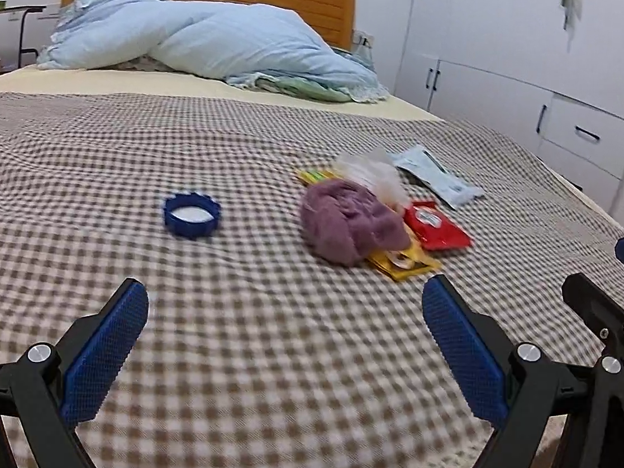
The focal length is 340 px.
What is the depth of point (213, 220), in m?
0.299
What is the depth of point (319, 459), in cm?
12.4
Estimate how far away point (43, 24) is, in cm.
155.9
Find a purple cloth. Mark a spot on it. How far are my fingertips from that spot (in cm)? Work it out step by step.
Where the fingertips would meet: at (282, 274), depth ≈ 13.1 cm
Purple cloth: at (344, 224), depth ≈ 28.7 cm
Forward = object depth - fingertip depth = 28.7 - 13.1 = 15.6 cm
Right of the fingertips ≈ 5.3 cm
Down from the fingertips ≈ -0.2 cm
Total distance = sqrt(forward^2 + right^2 + down^2) = sqrt(15.6^2 + 5.3^2 + (-0.2)^2) = 16.5 cm
